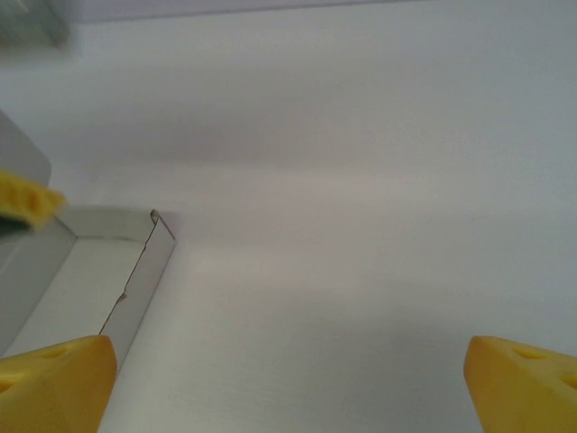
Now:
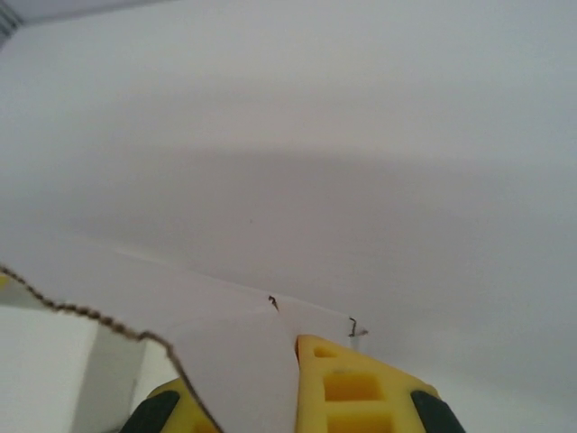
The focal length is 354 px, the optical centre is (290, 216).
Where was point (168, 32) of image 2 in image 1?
[132, 38]
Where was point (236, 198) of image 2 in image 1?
[174, 145]
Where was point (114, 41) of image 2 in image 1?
[83, 42]
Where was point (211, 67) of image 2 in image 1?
[165, 62]
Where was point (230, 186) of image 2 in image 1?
[170, 138]
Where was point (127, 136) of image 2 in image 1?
[87, 106]
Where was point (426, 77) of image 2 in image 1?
[324, 73]
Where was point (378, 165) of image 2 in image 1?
[282, 124]
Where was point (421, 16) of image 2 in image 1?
[325, 38]
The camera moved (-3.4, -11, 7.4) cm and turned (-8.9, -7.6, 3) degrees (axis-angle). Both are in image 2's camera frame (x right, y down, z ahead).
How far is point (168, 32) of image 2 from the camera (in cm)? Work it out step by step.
Match in image 1: (132, 38)
Lens distortion: small
Without the rotation = (132, 38) rotated by (8.9, 7.6, -3) degrees = (163, -17)
Parallax in y = -17 - 32 = -49 px
Pixels from centre = -17 - 216 = -233 px
Depth = (focal length * move down - pixels from centre * move ahead) / parallax = (354 * (-11) - (-233) * 7.4) / (-49) = (-3894 - (-1724.2)) / (-49) = -2169.8 / (-49) = 44.3 cm
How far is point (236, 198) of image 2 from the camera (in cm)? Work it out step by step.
Match in image 1: (174, 145)
Lens distortion: small
Without the rotation = (174, 145) rotated by (8.9, 7.6, -3) degrees = (215, 94)
Parallax in y = 94 - 198 = -104 px
Pixels from centre = 94 - 216 = -122 px
Depth = (focal length * move down - pixels from centre * move ahead) / parallax = (354 * (-11) - (-122) * 7.4) / (-104) = (-3894 - (-902.8)) / (-104) = -2991.2 / (-104) = 28.8 cm
